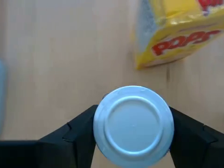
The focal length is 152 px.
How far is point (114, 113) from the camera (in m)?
0.08
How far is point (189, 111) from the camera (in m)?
0.20
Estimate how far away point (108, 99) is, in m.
0.09
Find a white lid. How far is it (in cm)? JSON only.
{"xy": [133, 125], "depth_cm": 8.2}
